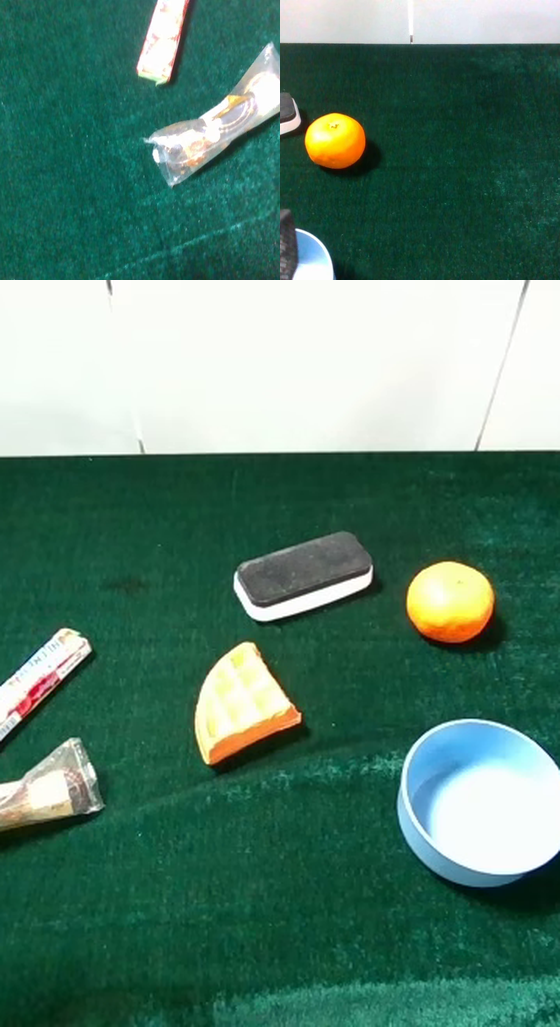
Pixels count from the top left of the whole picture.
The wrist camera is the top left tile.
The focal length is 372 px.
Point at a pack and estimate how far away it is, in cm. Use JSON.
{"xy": [165, 32], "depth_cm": 32.5}
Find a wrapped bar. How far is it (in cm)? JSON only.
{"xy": [220, 121], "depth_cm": 28.8}
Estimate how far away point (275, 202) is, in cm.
31.8
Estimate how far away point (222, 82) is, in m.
0.336
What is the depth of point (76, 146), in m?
0.331
